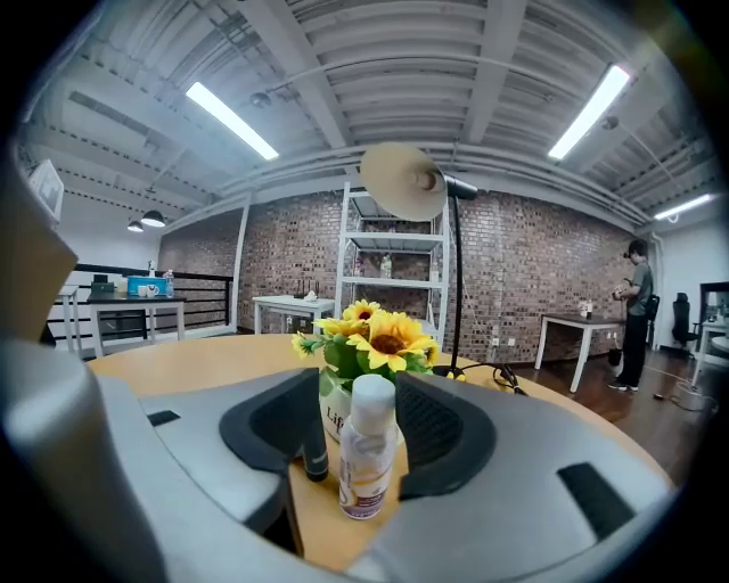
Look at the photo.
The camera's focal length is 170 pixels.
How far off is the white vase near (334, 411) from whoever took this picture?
Roughly 0.18 m from the viewpoint.

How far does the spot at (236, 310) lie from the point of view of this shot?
Around 2.72 m.

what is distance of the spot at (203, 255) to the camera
3.24 m.

